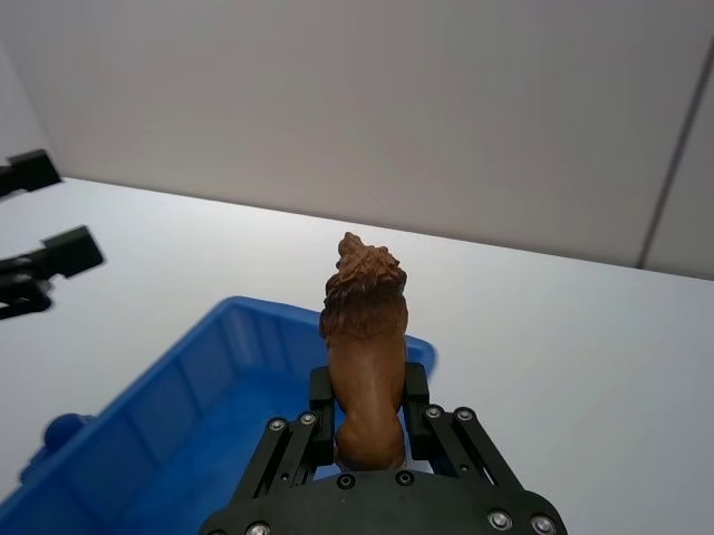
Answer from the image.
> the spot at (312, 517) vs the spot at (187, 456), which is further away
spot at (187, 456)
> Give the depth of the spot at (395, 450) relative to the camera. Answer in cm.
14.9
> What is the depth value of the spot at (649, 380) in cm?
34.9
> Identify whichever of the spot at (302, 83) and the spot at (566, 389) lies farther from the camera.
spot at (302, 83)
> Camera-to-spot at (669, 406) range in cm?
32.9
> If you measured straight from the spot at (395, 450) to the spot at (312, 517) with a ruler, what would you get in cm?
5.3
